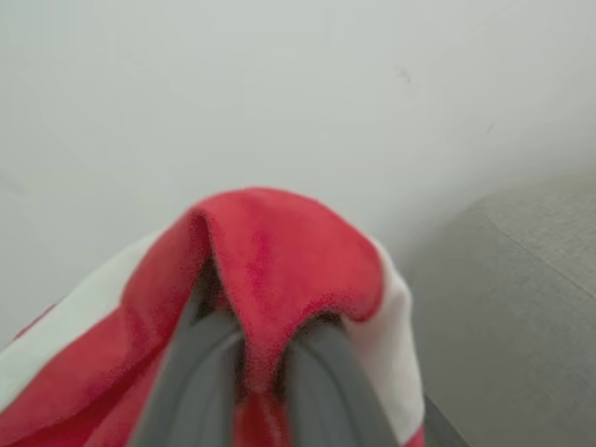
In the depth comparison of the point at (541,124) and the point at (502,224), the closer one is the point at (502,224).
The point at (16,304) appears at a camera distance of 0.562 m.
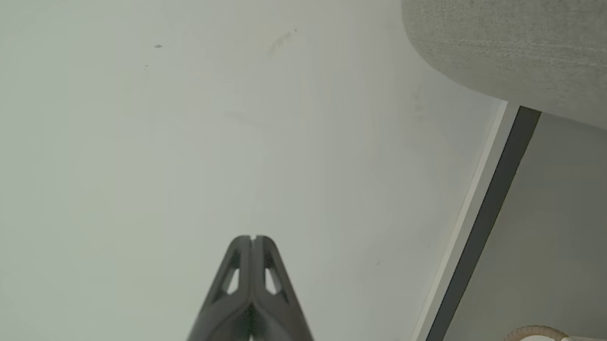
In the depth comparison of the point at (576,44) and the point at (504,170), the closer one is the point at (576,44).
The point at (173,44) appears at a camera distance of 0.501 m.
